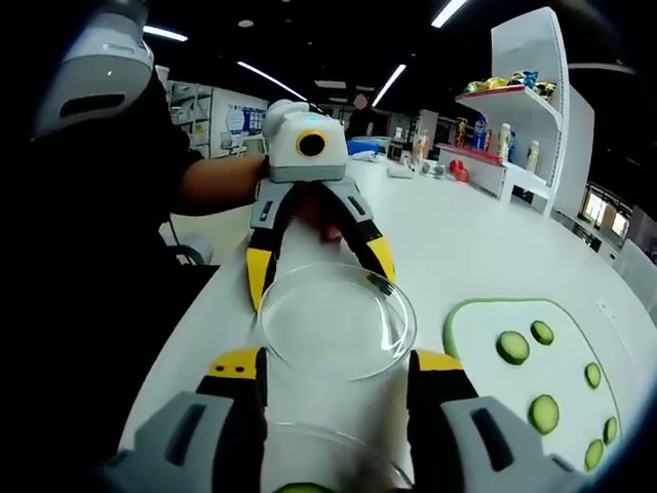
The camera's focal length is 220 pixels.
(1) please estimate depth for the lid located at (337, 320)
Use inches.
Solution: 6.1in
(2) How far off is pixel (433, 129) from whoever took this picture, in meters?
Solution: 5.151m
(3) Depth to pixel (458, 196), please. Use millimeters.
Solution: 585mm
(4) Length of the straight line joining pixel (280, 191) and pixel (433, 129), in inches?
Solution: 258.2in
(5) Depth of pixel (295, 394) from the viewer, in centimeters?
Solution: 10.0cm
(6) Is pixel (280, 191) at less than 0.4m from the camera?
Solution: yes
